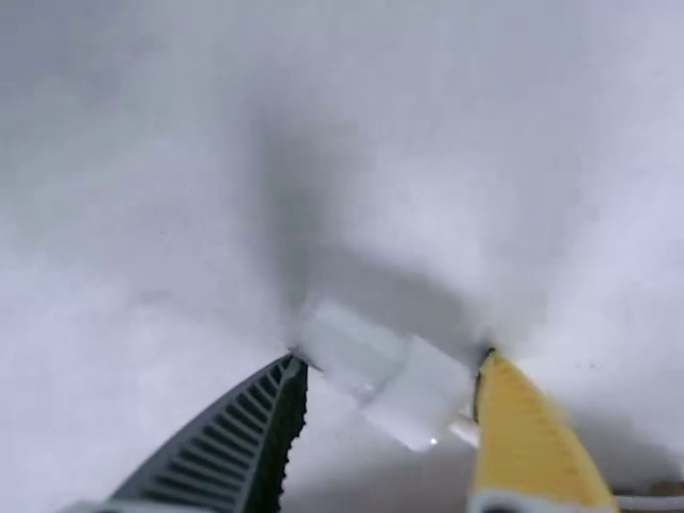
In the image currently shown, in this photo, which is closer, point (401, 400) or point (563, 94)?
point (563, 94)

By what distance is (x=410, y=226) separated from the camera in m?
0.11

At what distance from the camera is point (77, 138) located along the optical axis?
0.11 metres

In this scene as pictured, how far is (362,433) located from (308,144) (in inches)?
3.42

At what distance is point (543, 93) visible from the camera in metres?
0.09

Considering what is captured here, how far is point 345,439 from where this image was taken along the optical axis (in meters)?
0.14

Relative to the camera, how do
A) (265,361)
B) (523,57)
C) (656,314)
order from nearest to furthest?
1. (523,57)
2. (656,314)
3. (265,361)

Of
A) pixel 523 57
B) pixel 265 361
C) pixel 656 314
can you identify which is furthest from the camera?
pixel 265 361

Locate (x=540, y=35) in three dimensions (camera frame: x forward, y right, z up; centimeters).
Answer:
(8.7, 3.6, 4.0)

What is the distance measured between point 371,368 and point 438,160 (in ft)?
0.17

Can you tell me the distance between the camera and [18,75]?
10.3cm

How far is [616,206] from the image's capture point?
100mm

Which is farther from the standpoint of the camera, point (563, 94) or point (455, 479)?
point (455, 479)

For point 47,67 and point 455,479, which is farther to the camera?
point 455,479

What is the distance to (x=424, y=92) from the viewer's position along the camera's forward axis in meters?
0.09

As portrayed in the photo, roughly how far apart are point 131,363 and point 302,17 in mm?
106

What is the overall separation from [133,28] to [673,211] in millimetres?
115

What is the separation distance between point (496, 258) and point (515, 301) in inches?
0.51

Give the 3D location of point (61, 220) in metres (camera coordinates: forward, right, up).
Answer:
(0.121, -0.070, 0.009)

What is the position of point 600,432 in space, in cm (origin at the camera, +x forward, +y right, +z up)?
(13.0, 6.9, -4.7)

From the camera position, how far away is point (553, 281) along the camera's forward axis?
0.11 metres

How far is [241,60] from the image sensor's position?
9.6 centimetres

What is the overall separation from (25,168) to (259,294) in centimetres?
6.3
